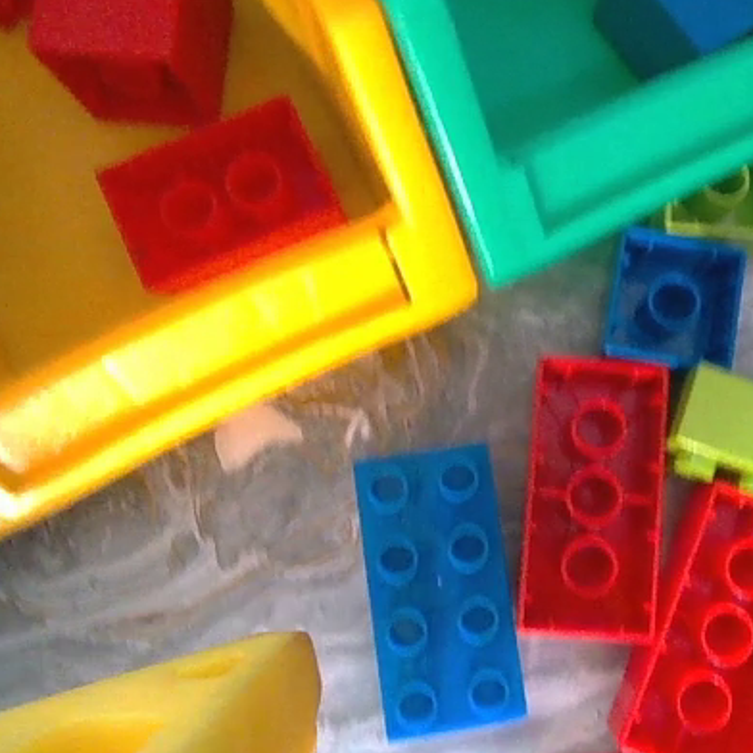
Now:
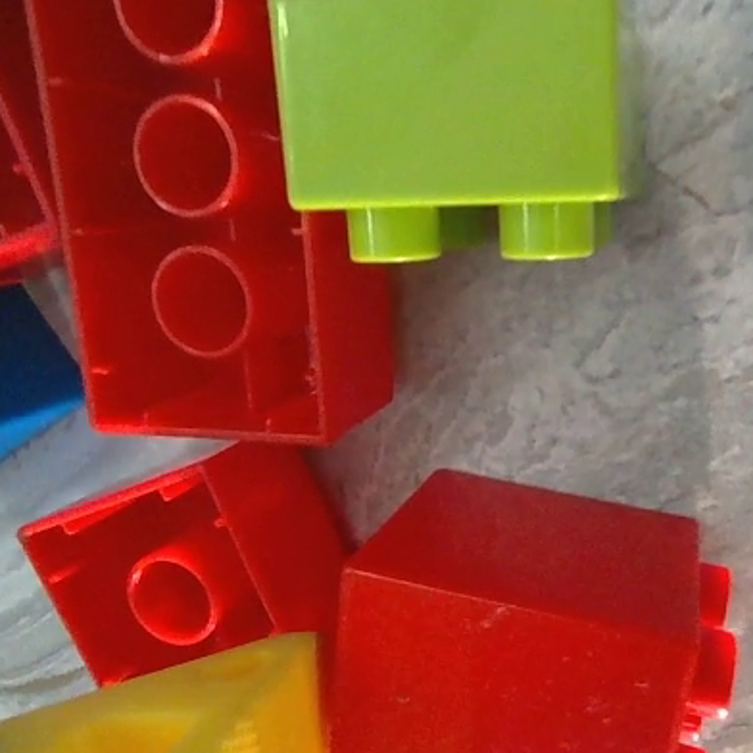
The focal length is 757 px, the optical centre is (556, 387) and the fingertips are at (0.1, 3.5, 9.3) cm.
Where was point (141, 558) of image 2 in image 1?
out of view
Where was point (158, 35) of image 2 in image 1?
[747, 585]
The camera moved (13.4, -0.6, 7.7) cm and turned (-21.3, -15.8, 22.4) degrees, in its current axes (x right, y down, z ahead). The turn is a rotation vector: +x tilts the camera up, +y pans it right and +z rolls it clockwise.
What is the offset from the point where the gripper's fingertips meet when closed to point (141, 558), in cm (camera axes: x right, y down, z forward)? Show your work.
In image 1: out of view, so can't triangulate
Depth ≈ 10.0 cm
Right of the camera = (x − centre x) × depth / focal length = (141 − 556) × 10.0 / 757 = -5.5 cm
Down from the camera = (y − centre y) × depth / focal length = (558 − 387) × 10.0 / 757 = 2.3 cm
Offset = (right, down, depth) − fingertips = (-5.5, 2.3, 10.0) − (0.1, 3.5, 9.3) = (-5.6, -1.2, 0.7) cm
Would the fingertips close on that exact spot? no
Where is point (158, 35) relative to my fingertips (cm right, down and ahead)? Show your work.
In image 1: (747, 585)
Lens distortion: small
With the camera's turn undone = (747, 585) rotated by (21.3, 15.8, -22.4) degrees = (1000, 168)
Shift in x = 1000 − 158 = 842 px
Pixels from centre = 1000 − 556 = 444 px
Depth = (focal length × move right − pixels from centre × move ahead) / shift = (757 × 13.4 − 444 × 7.7) / 842 = (10143.8 − 3418.8) / 842 = 6725 / 842 = 8.0 cm
Right of the camera = (x − centre x) × depth / focal length = (158 − 556) × 8.0 / 757 = -4.2 cm
Down from the camera = (y − centre y) × depth / focal length = (35 − 387) × 8.0 / 757 = -3.7 cm
Offset = (right, down, depth) − fingertips = (-4.2, -3.7, 8.0) − (0.1, 3.5, 9.3) = (-4.3, -7.2, -1.3) cm
Would the fingertips close on that exact spot? no
